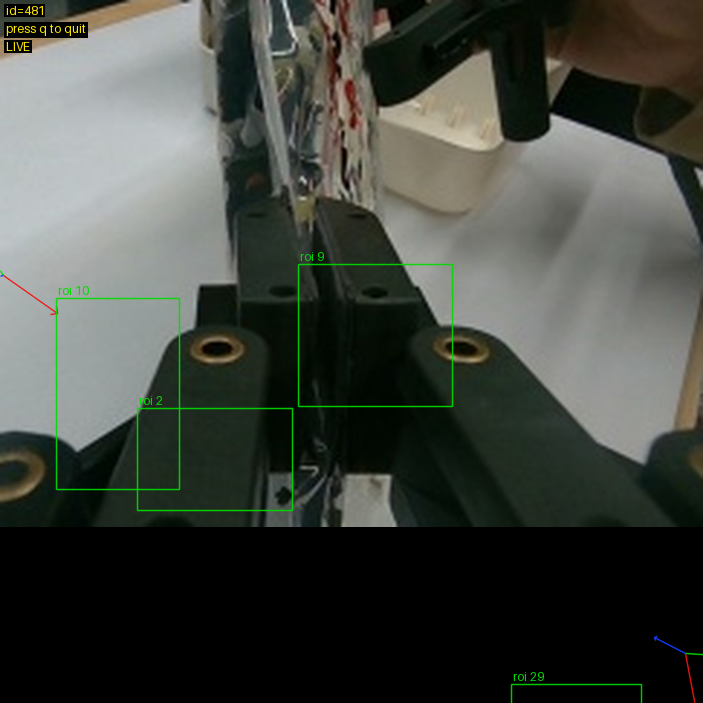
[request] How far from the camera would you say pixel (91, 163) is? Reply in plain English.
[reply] The estimated depth of pixel (91, 163) from the camera is 38 cm.
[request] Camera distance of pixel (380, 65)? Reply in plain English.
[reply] From the lens, pixel (380, 65) is about 21 cm away.
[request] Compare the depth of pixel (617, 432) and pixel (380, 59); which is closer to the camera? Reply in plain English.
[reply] Of pixel (380, 59) and pixel (617, 432), the one nearer the lens is pixel (380, 59).
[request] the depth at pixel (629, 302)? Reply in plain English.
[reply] Relative to the camera, pixel (629, 302) sits at a depth of 38 cm.
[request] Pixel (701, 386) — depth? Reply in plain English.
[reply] The camera's distance to pixel (701, 386) comes out to 35 cm.
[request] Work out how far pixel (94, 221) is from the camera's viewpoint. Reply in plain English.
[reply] In camera coordinates, pixel (94, 221) has a depth of 34 cm.
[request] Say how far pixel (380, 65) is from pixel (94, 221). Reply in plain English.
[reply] A straight line from pixel (380, 65) to pixel (94, 221) would be 20 cm long.
